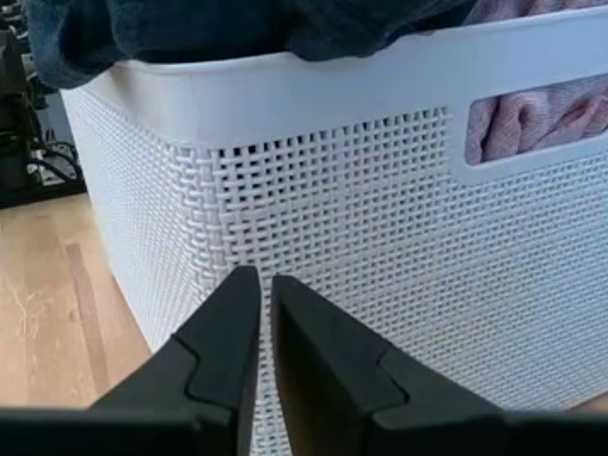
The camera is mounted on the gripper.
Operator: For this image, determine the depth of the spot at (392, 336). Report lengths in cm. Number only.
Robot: 24
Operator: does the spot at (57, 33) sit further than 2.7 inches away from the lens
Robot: yes
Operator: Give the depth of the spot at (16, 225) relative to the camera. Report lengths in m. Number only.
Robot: 0.60
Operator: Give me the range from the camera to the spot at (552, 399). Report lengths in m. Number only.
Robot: 0.32
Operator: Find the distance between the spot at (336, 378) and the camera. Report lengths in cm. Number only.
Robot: 7
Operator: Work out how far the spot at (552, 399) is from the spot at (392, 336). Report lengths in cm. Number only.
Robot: 14
